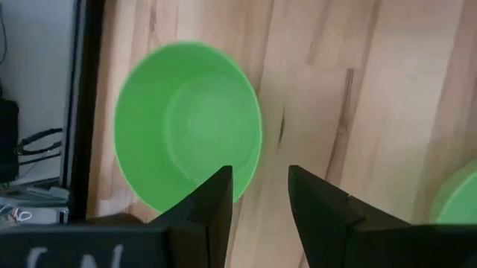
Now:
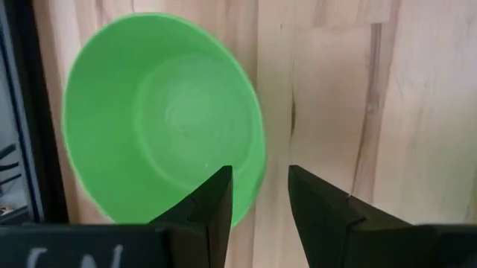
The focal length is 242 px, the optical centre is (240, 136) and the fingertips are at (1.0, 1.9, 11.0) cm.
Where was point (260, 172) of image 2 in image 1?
[254, 172]
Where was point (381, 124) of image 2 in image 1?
[347, 144]
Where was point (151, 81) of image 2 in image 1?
[181, 94]
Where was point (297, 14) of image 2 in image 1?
[294, 54]
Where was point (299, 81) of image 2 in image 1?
[290, 103]
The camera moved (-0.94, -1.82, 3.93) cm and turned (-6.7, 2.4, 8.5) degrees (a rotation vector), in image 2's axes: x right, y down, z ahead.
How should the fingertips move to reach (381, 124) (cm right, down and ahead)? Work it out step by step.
Same point in image 1: (347, 144)
Lens distortion: small
Without the rotation = (347, 144) rotated by (6.7, -2.4, -8.5) degrees = (334, 101)
Disparity in x = 334 − 381 = -47 px
Pixels from centre = 334 − 240 = 94 px
Depth = (focal length × move right − pixels from centre × move ahead) ÷ disparity = (242 × (-0.94) − 94 × 3.93) ÷ (-47) = (-227.48 − 369.42) ÷ (-47) = -596.9 ÷ (-47) = 12.7 cm
Right of the camera = (x − centre x) × depth ÷ focal length = (381 − 240) × 12.7 ÷ 242 = 7.4 cm
Down from the camera = (y − centre y) × depth ÷ focal length = (124 − 136) × 12.7 ÷ 242 = -0.6 cm
From the fingertips = (right, down, depth) − fingertips = (7.4, -0.6, 12.7) − (1.0, 1.9, 11.0) = (6.4, -2.5, 1.7) cm
Would closing now pinch that exact spot? no
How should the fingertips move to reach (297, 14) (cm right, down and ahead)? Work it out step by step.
Same point in image 1: (294, 54)
Lens distortion: small
Without the rotation = (294, 54) rotated by (6.7, -2.4, -8.5) degrees = (271, 15)
Disparity in x = 271 − 297 = -26 px
Pixels from centre = 271 − 240 = 31 px
Depth = (focal length × move right − pixels from centre × move ahead) ÷ disparity = (242 × (-0.94) − 31 × 3.93) ÷ (-26) = (-227.48 − 121.83) ÷ (-26) = -349.31 ÷ (-26) = 13.4 cm
Right of the camera = (x − centre x) × depth ÷ focal length = (297 − 240) × 13.4 ÷ 242 = 3.2 cm
Down from the camera = (y − centre y) × depth ÷ focal length = (14 − 136) × 13.4 ÷ 242 = -6.8 cm
From the fingertips = (right, down, depth) − fingertips = (3.2, -6.8, 13.4) − (1.0, 1.9, 11.0) = (2.2, -8.7, 2.4) cm
Would closing now pinch that exact spot? no
